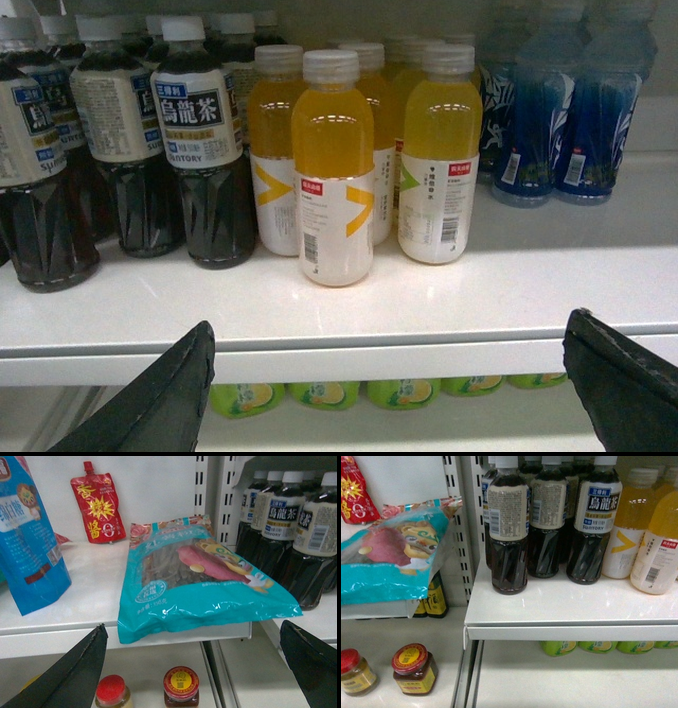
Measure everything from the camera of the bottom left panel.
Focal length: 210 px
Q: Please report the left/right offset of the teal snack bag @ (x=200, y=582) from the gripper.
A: right by 2.5 centimetres
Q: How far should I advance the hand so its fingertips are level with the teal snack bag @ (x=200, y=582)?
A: 15.2 centimetres
